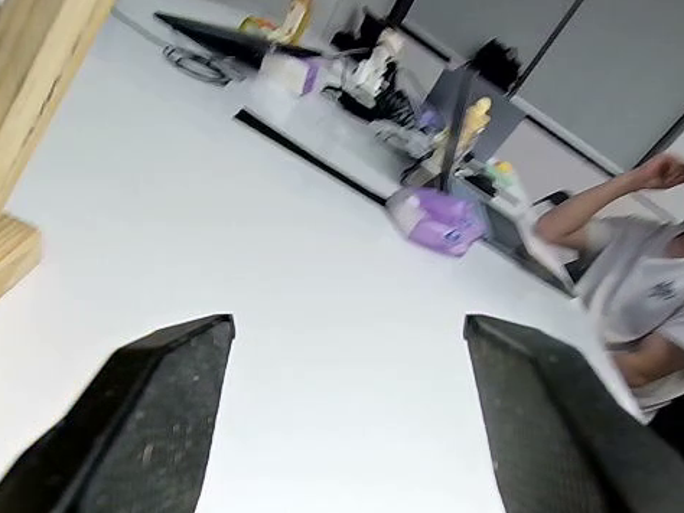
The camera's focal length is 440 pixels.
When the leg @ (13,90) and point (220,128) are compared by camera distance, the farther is point (220,128).
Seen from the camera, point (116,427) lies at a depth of 2.3 inches.
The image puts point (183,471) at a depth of 2.9 inches.
